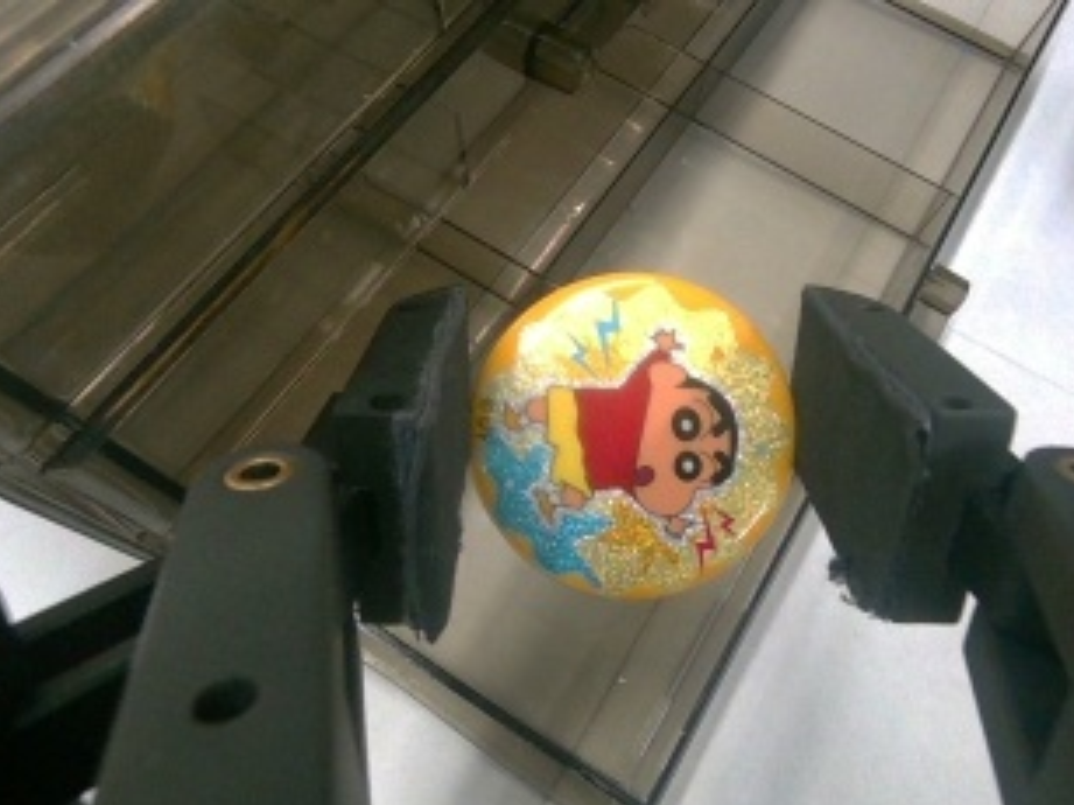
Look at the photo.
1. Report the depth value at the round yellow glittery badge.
~9.0 centimetres
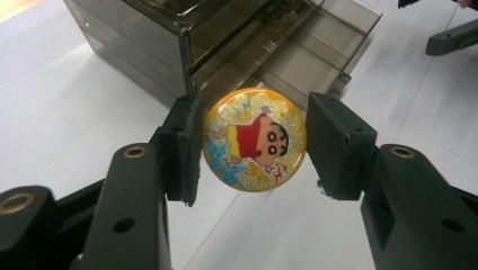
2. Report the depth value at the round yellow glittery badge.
~9.1 centimetres
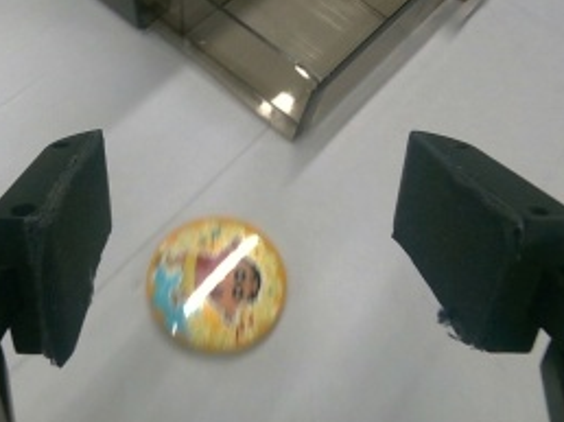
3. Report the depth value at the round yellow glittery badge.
~14.9 centimetres
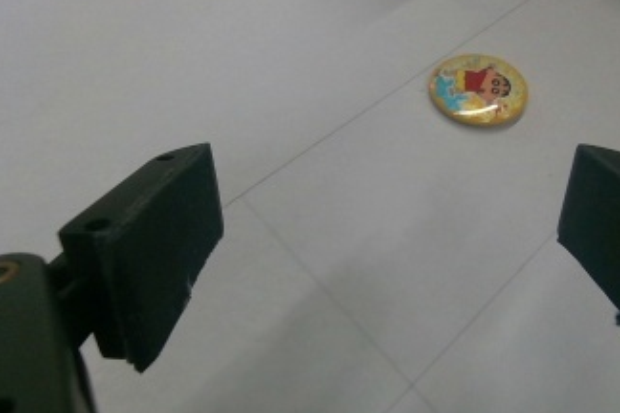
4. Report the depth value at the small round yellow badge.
~18.6 centimetres
